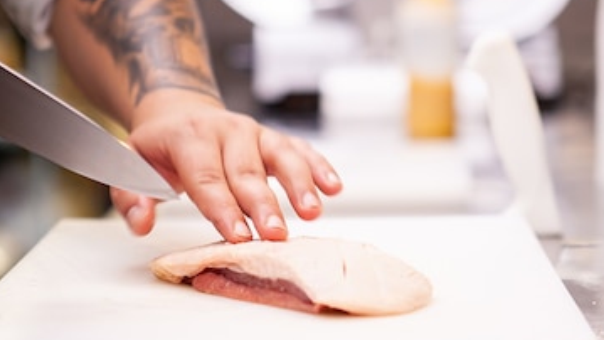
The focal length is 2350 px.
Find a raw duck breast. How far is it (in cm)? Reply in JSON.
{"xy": [302, 276], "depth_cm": 163.7}
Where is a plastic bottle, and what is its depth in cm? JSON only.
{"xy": [428, 53], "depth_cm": 258.1}
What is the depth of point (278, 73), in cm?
320.0
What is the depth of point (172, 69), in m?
2.07
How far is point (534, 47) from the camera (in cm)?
325.6
